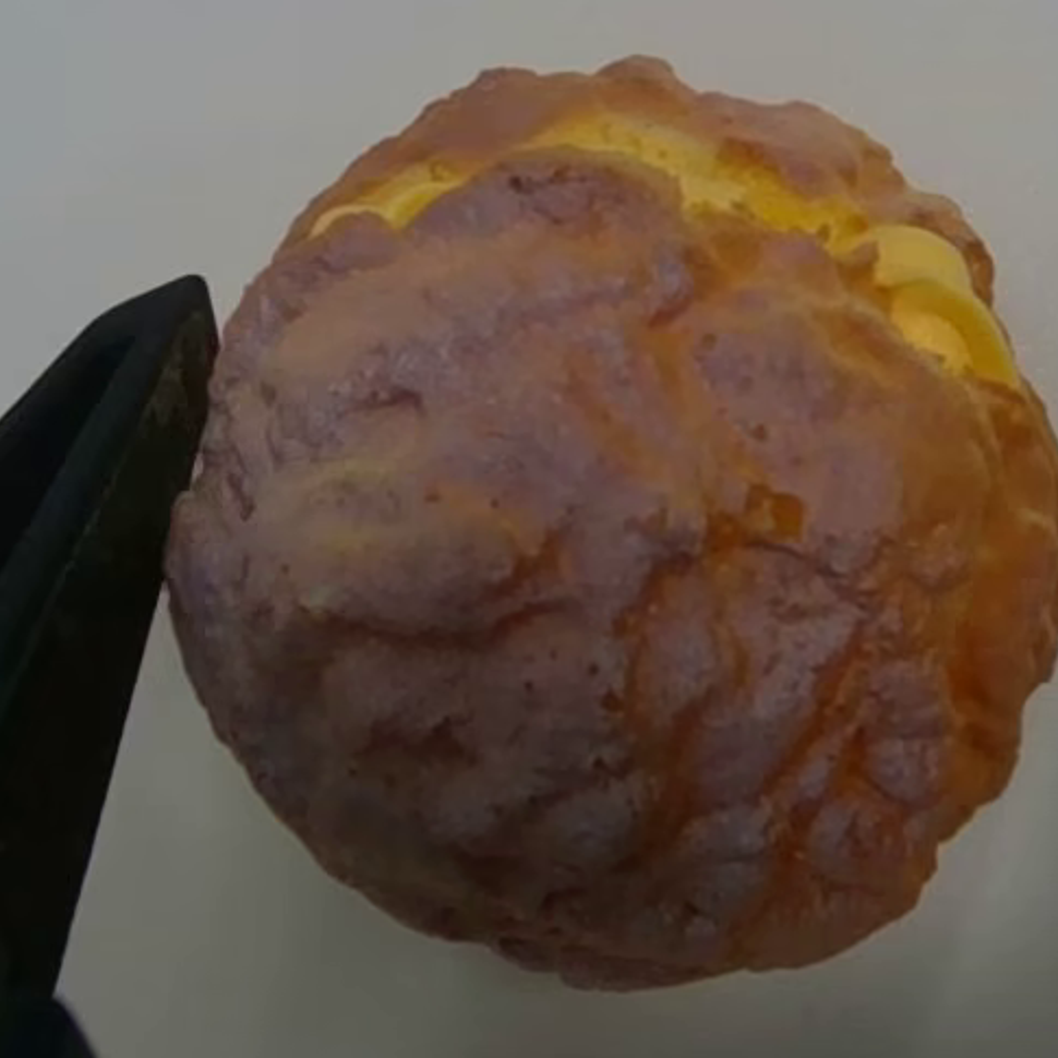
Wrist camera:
What depth does the camera see the bun near (x=624, y=524) at? (in cm) Digits only.
8
Estimate the bun near (x=624, y=524)'s real width, not how big it looks in the image. (in cm) Digits only.
6
